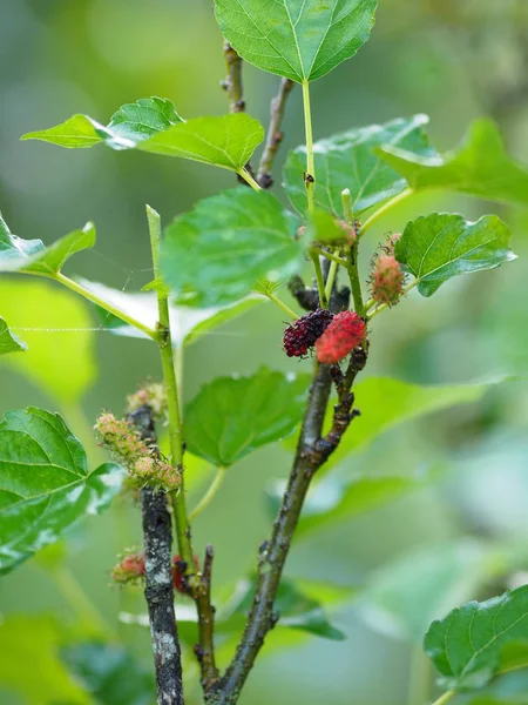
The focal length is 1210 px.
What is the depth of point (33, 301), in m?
0.62
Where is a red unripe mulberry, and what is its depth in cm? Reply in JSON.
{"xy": [340, 337], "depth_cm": 38.7}
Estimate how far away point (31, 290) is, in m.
0.62
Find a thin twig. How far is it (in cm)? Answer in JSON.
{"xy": [291, 515], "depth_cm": 43.1}
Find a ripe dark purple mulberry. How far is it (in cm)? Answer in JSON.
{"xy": [305, 331], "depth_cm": 40.8}
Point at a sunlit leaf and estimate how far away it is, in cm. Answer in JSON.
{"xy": [180, 314], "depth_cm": 54.8}
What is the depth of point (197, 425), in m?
0.48
